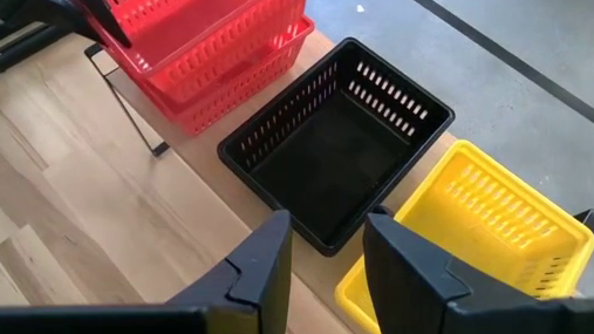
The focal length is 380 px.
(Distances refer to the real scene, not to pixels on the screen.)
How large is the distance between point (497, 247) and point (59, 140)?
20.43 inches

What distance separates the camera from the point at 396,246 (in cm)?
8.1

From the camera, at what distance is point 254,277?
67 millimetres

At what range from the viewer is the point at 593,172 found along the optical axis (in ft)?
4.679

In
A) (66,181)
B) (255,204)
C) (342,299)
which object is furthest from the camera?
(66,181)

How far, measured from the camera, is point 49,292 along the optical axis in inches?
16.35

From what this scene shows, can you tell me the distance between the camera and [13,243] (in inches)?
17.07

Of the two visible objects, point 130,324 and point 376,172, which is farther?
point 376,172

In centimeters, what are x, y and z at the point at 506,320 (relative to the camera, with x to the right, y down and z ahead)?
(2.6, 1.9, 4.7)

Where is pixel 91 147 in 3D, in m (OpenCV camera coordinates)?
(-0.268, -0.026, 0.491)

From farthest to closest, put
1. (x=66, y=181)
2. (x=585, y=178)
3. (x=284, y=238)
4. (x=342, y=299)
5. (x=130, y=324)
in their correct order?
(x=585, y=178) > (x=66, y=181) > (x=342, y=299) > (x=284, y=238) > (x=130, y=324)

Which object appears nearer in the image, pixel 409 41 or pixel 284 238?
pixel 284 238

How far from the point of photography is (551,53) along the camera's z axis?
65.62 inches

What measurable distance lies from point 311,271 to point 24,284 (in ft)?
1.105

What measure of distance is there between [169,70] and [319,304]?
11.82 inches

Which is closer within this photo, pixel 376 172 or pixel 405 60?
pixel 376 172

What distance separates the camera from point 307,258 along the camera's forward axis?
0.306m

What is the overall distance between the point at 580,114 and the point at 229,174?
1720 mm

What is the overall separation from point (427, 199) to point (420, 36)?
1498mm

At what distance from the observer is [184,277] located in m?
0.434

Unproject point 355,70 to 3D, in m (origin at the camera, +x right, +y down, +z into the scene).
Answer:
(0.053, -0.088, 0.346)

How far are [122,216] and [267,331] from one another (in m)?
0.445

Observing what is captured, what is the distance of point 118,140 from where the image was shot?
19.62 inches
